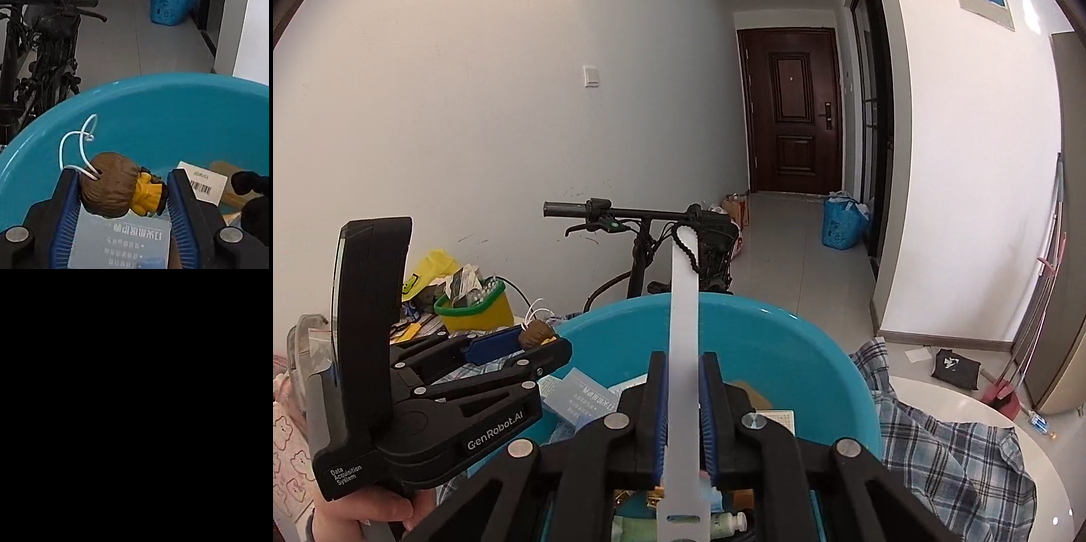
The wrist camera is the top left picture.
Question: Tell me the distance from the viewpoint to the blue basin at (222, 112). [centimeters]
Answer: Its depth is about 31.6 centimeters.

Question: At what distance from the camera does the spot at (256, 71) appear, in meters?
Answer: The spot at (256, 71) sits about 1.542 meters away.

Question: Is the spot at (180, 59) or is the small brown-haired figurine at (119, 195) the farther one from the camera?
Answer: The more distant is the spot at (180, 59).

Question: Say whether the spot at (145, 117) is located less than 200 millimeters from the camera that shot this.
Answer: no

